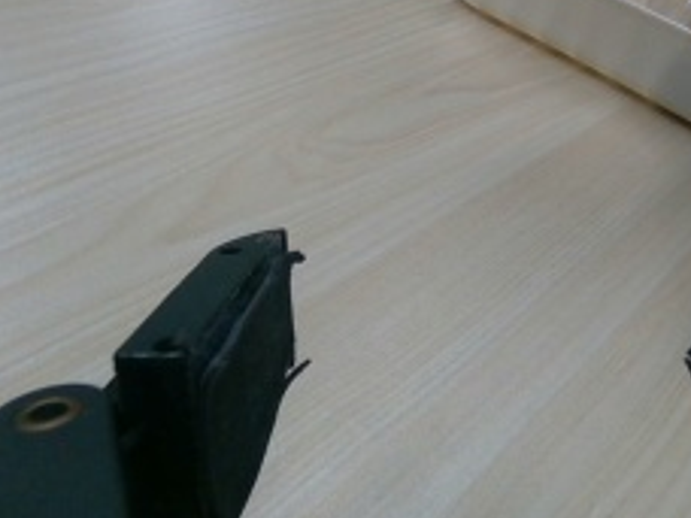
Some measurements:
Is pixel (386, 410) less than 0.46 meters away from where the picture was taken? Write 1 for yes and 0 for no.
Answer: 1
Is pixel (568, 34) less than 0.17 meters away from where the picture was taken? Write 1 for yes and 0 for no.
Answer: 0
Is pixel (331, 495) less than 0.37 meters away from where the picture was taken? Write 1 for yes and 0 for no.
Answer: 1
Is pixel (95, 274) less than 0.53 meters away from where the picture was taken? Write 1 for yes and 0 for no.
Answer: 1
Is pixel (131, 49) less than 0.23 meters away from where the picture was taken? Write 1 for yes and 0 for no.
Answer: 0
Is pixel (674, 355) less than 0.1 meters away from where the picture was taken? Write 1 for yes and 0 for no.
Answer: 0
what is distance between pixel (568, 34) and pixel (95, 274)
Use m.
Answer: 0.279 meters
